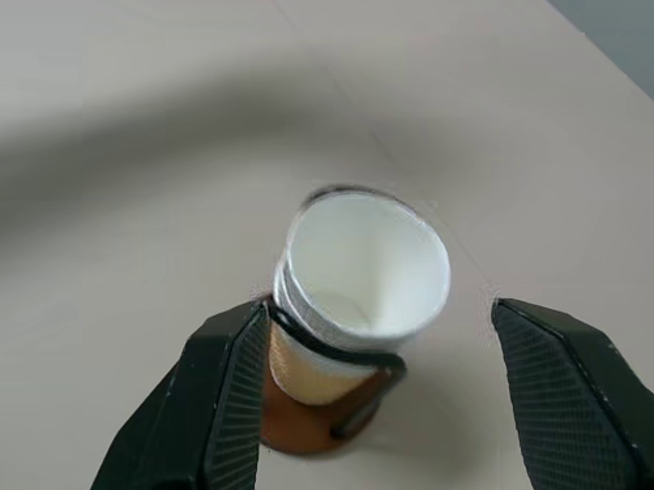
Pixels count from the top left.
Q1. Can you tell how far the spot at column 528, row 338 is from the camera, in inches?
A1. approx. 3.5 in

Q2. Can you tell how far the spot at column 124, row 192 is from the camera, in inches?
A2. approx. 14.7 in

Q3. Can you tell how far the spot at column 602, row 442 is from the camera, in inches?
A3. approx. 2.5 in

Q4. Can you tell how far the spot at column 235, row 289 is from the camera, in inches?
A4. approx. 13.8 in

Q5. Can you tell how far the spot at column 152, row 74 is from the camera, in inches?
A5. approx. 17.4 in

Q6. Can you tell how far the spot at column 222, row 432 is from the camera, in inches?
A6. approx. 2.5 in

